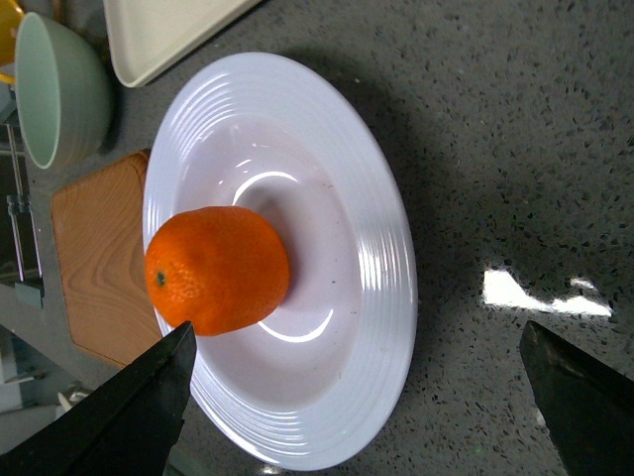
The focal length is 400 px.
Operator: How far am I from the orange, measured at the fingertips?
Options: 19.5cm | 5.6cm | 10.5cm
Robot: 10.5cm
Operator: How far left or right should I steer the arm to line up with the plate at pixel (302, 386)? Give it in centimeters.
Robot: Left 1.6cm
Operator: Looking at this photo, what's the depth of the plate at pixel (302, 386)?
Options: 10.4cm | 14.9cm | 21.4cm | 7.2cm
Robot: 21.4cm
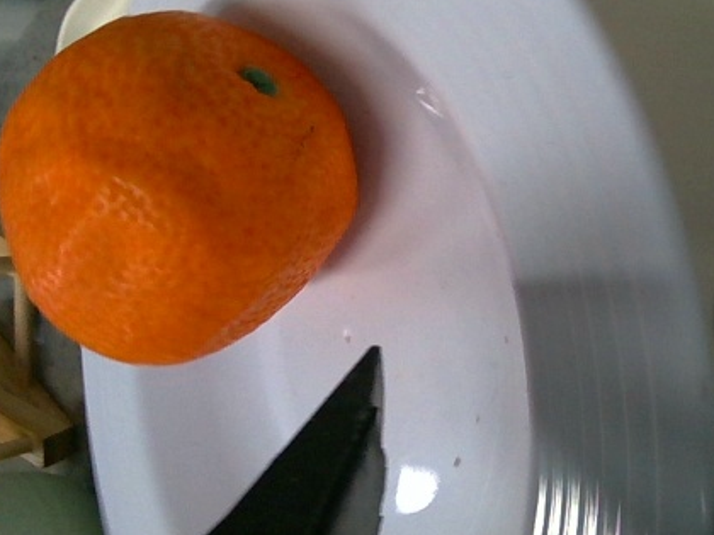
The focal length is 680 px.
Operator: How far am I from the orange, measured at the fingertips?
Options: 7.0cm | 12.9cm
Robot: 7.0cm
